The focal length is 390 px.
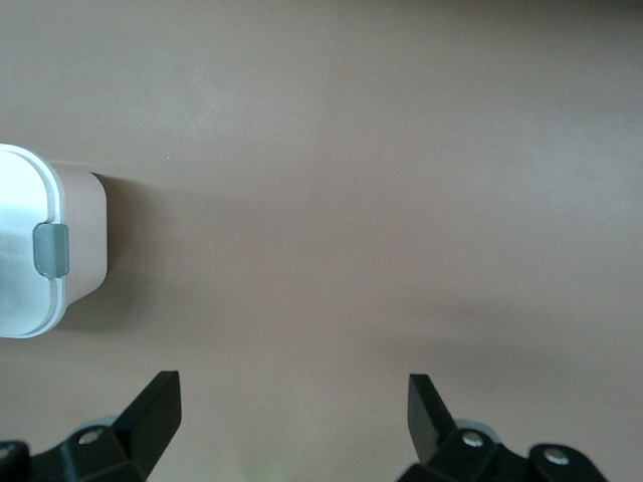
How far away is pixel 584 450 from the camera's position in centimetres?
62.4

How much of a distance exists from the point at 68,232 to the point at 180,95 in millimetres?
250

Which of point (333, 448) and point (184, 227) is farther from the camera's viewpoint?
point (333, 448)

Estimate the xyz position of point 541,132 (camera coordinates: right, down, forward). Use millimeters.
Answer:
(314, -160, 559)

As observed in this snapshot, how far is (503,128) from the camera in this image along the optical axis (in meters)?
0.561

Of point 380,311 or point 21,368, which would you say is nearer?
point 380,311

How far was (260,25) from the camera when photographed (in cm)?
55.5

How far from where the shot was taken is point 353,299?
1.990ft

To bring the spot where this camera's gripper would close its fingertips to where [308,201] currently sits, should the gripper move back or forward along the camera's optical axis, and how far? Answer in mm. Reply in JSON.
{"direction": "forward", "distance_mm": 424}

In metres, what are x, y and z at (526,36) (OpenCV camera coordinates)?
(0.285, -0.290, 0.541)

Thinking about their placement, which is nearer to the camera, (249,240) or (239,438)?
(249,240)

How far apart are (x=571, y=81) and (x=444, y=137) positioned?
0.192 metres

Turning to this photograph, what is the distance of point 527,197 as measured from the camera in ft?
1.879

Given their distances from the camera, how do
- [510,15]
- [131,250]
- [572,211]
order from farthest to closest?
[131,250] → [572,211] → [510,15]

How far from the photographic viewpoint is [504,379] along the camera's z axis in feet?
2.013

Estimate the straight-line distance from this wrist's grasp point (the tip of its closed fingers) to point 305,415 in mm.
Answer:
525

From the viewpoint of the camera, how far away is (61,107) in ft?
1.916

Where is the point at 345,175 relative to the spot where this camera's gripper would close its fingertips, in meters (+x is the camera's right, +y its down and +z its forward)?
(0.042, -0.160, 0.416)

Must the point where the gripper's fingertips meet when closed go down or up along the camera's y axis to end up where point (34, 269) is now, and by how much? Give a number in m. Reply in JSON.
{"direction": "up", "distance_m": 0.028}

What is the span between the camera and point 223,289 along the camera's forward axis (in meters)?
0.614

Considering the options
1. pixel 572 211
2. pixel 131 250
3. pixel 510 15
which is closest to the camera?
pixel 510 15

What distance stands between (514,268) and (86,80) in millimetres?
705

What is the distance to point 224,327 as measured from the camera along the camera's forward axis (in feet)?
2.044

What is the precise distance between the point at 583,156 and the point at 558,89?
0.103m

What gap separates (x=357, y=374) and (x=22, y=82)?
26.82 inches

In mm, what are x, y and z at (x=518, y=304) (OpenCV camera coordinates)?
(301, 96, 596)

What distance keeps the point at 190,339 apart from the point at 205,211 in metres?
0.211
